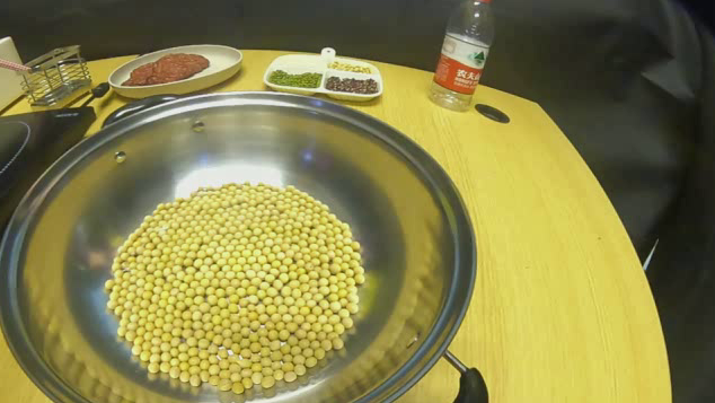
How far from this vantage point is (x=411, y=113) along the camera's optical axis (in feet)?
1.573

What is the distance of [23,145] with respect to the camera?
257 millimetres

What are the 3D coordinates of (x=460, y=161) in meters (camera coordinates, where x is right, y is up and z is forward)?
(0.117, 0.054, 0.398)

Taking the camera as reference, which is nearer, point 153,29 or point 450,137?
point 450,137

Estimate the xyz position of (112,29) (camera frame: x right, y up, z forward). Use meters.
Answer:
(-0.462, 0.466, 0.570)

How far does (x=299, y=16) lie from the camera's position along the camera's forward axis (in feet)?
1.942

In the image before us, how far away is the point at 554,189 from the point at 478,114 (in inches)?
7.27

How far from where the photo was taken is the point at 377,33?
609mm

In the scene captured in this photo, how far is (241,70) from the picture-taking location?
54.1 cm

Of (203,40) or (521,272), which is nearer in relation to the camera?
(521,272)

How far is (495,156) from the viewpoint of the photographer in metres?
0.427

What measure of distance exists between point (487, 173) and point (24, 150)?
488 mm

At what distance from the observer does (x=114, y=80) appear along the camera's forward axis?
1.461 ft

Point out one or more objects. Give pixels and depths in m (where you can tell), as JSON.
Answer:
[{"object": "wire basket", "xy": [59, 75]}, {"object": "small black handle", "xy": [135, 106]}, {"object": "pot", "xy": [69, 211]}, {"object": "wooden table", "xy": [556, 246], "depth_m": 0.316}, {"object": "water bottle", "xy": [464, 52]}]

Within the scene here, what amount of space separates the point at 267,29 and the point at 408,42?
0.837 feet

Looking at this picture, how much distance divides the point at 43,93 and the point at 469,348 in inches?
26.68

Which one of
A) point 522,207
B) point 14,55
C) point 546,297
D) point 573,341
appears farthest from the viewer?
point 14,55

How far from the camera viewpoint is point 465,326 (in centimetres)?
23.0
